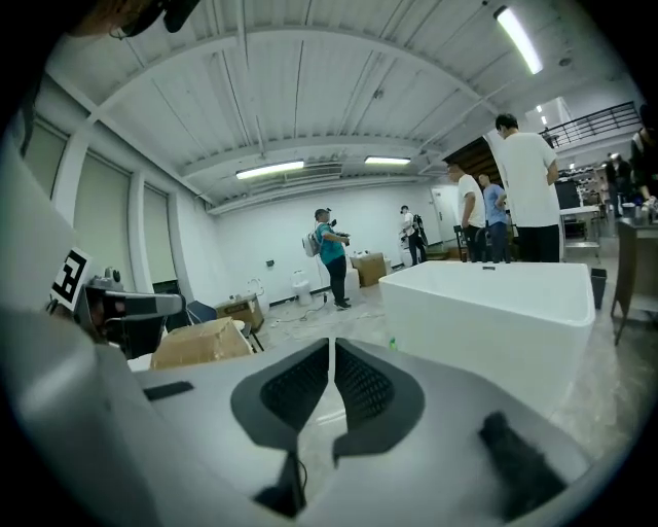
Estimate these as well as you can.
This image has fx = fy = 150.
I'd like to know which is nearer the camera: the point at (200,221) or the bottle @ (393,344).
the bottle @ (393,344)
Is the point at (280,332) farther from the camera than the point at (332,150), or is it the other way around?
the point at (332,150)
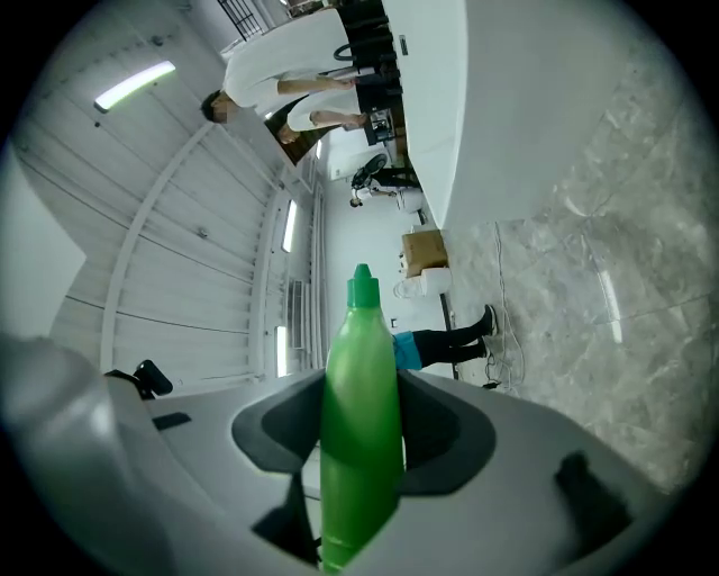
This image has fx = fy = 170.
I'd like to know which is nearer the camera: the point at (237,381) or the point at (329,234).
the point at (237,381)
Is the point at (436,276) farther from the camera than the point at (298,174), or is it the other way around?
the point at (298,174)
